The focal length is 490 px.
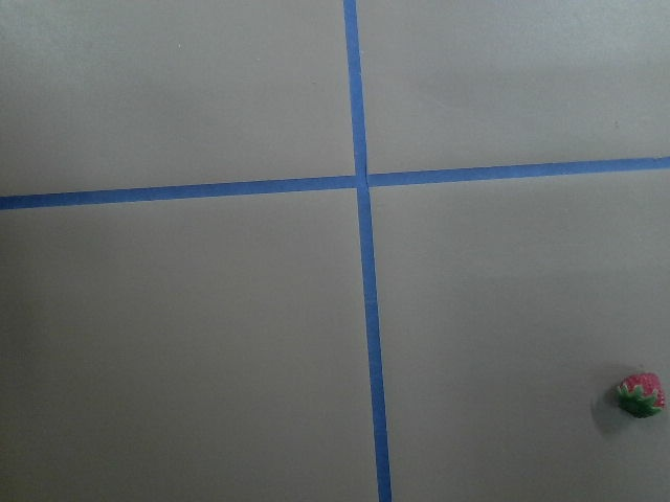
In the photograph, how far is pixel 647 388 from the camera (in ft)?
1.14

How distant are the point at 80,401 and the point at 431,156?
1.058 ft

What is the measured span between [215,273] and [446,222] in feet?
0.59

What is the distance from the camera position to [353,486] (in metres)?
0.36

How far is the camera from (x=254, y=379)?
0.36 m

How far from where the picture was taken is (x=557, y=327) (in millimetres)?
375

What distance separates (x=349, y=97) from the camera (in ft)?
1.24

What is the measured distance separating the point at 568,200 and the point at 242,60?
0.28 metres

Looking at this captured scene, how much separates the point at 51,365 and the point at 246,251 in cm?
16.7

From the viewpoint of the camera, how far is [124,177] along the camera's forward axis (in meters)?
0.37

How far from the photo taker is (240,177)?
1.219 ft

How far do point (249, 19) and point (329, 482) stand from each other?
35.9 cm

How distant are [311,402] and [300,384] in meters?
0.01

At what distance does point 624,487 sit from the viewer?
1.217 ft

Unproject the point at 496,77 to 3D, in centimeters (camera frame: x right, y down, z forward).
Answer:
(12.6, -13.8, 38.2)

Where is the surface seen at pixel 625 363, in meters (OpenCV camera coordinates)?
(0.224, 0.085, 0.375)

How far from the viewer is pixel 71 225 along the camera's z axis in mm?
365

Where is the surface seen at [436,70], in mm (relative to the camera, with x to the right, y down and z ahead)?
(78, -143, 381)
